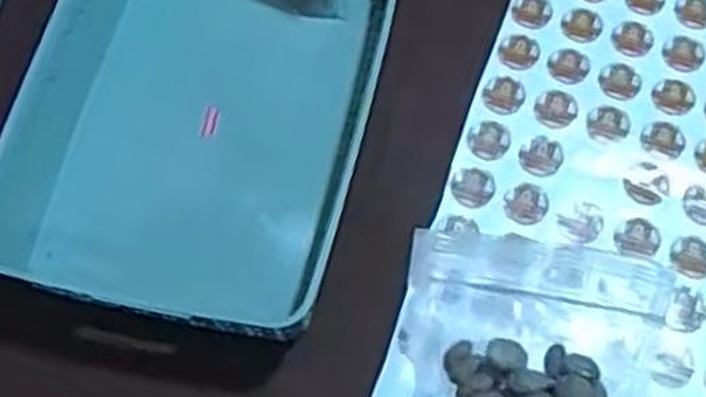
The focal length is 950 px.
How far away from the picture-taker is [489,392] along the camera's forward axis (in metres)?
0.37

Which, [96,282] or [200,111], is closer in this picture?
[96,282]

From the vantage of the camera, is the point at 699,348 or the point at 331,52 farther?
the point at 331,52

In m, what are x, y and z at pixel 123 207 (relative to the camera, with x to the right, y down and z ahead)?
(-0.162, 0.006, 0.673)

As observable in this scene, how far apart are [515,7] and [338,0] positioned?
0.14 m

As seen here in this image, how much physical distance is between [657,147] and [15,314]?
18.07 inches

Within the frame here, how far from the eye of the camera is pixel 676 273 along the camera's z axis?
2.135 ft

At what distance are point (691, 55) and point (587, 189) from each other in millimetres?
138

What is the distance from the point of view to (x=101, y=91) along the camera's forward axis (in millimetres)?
716

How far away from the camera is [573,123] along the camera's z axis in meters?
0.69

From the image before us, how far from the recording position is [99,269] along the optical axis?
0.64 meters

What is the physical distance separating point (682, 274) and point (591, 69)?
165mm

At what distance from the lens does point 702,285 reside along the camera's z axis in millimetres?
647

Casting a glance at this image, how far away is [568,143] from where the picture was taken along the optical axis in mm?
687

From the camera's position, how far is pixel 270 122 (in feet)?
2.33

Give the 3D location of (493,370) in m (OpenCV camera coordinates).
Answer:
(0.054, 0.066, 0.371)

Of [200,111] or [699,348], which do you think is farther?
[200,111]

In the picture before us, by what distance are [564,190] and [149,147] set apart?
30.1cm

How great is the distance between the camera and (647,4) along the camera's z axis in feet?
2.39

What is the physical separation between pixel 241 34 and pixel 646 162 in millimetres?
316

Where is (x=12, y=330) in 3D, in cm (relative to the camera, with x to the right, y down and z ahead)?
(-22.7, 8.7, 64.0)
